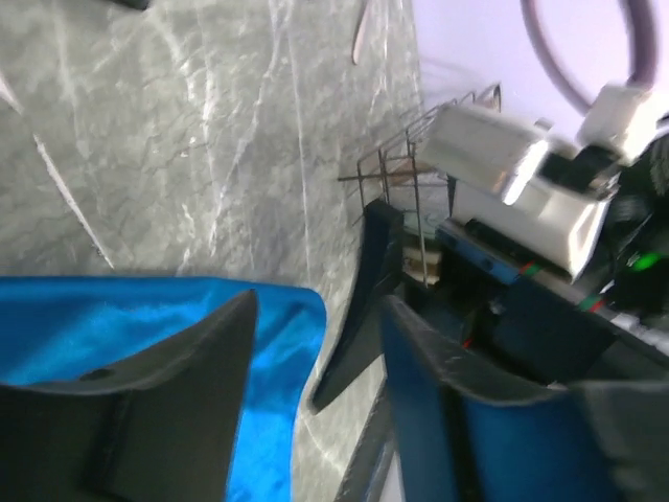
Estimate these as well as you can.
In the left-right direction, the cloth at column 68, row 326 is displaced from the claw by 105 millimeters left.
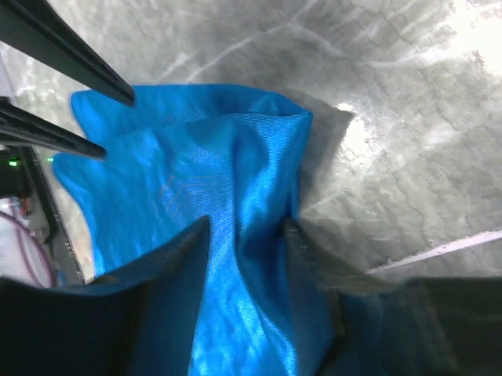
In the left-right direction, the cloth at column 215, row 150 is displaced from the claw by 17 millimeters left.
